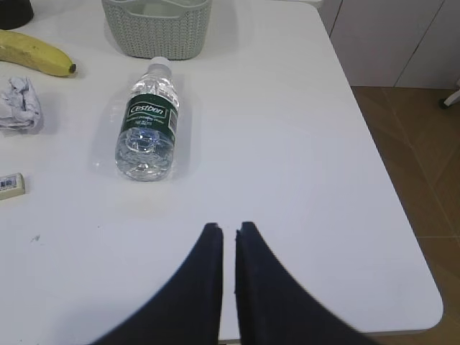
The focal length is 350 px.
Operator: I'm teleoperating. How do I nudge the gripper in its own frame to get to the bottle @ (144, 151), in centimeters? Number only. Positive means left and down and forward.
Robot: +8.0, +6.7, +23.0
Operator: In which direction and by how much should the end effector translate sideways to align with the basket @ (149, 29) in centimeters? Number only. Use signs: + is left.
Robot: +10.0
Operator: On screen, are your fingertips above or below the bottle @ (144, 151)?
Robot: Below
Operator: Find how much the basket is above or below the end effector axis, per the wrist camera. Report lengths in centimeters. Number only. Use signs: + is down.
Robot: -3.4
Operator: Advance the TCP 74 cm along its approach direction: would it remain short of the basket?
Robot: No
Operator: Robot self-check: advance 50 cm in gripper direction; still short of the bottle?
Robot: No
